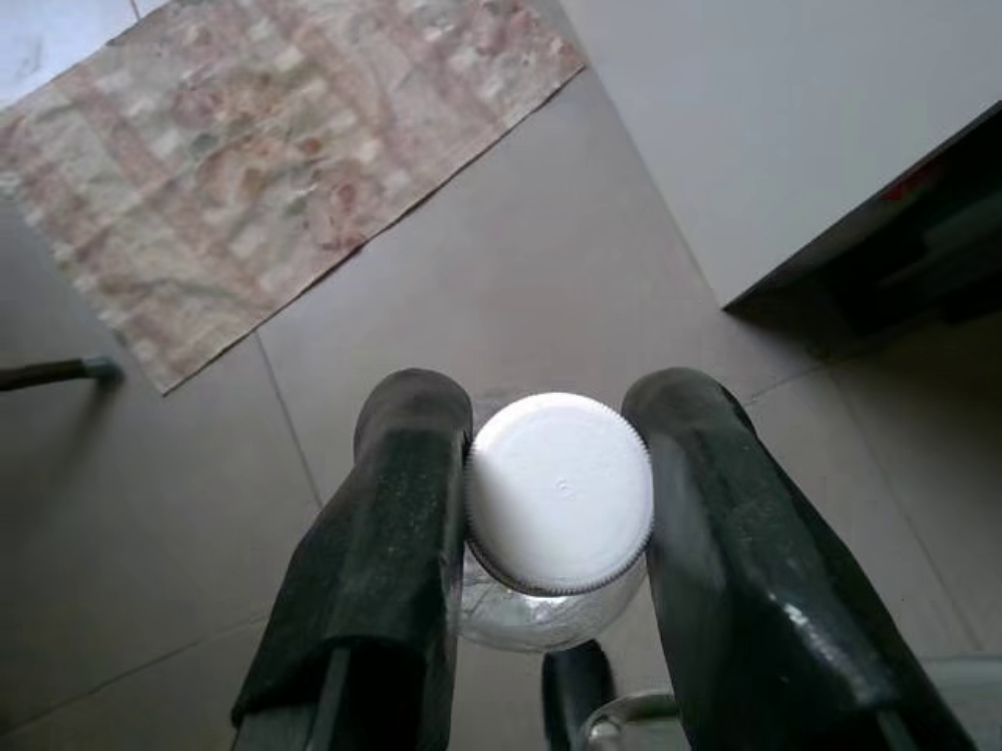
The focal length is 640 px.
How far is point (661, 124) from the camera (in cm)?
68.8
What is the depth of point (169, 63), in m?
0.758
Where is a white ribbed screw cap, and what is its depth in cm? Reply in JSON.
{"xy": [558, 495], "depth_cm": 8.4}
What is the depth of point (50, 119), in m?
0.741
